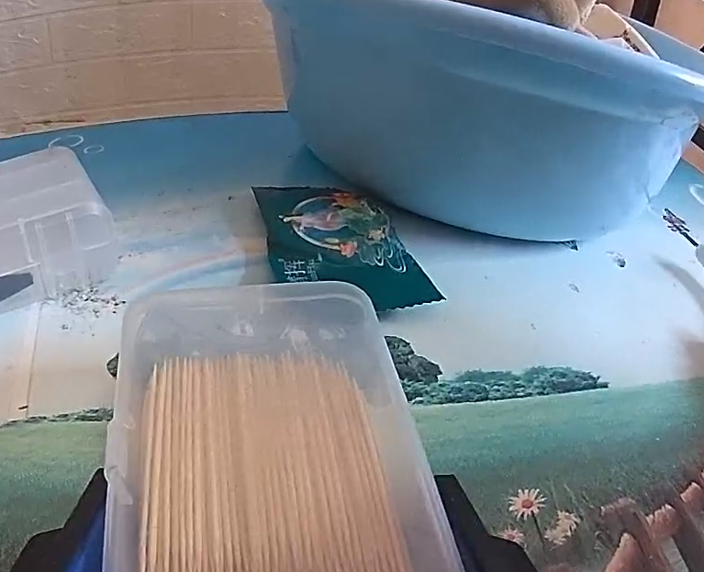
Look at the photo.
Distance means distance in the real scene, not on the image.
A straight line from pixel (444, 258) to pixel (478, 495) would be 103 mm long.
As the crow flies, pixel (188, 297) to pixel (306, 135) is 123 mm.
Pixel (188, 297) appears at a camera distance of 154 mm.
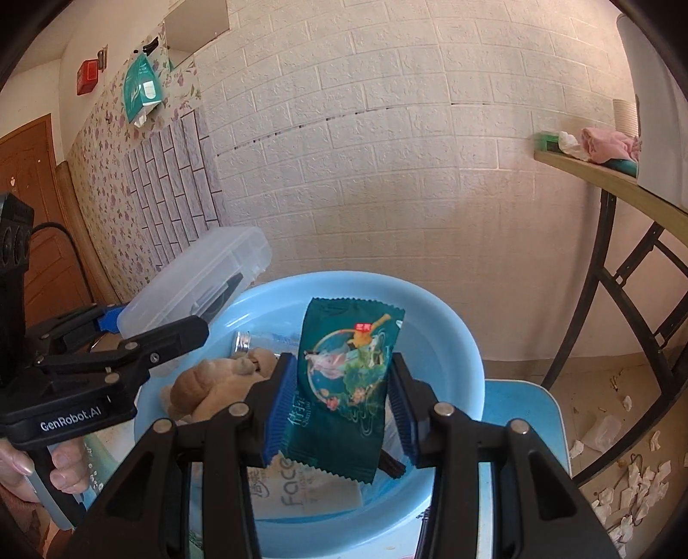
A straight line from pixel (204, 86) to pixel (305, 469) would be 931 mm long.
As the crow flies, pixel (206, 290) to pixel (420, 364) is 163 mm.
Pixel (204, 86) appears at a camera distance of 547 mm.
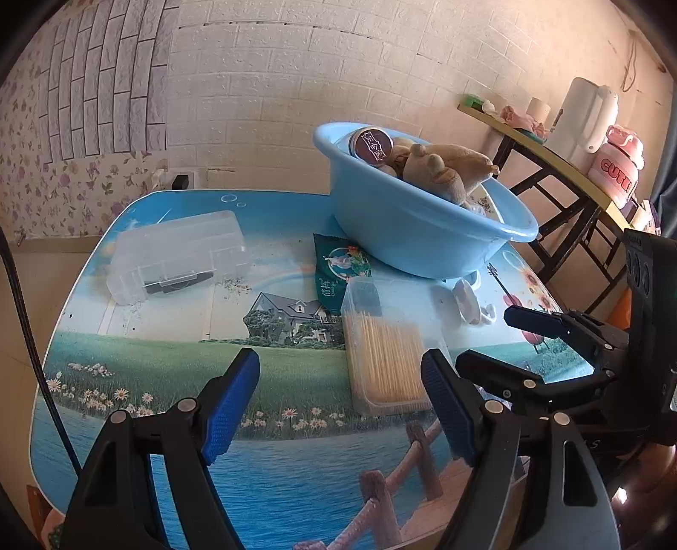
A straight line from pixel (265, 440) to pixel (309, 90) would be 761 mm long.
As the crow flies, pixel (182, 249) to pixel (269, 484) is 160 mm.
Pixel (238, 85) appears at a camera distance of 536 mm.
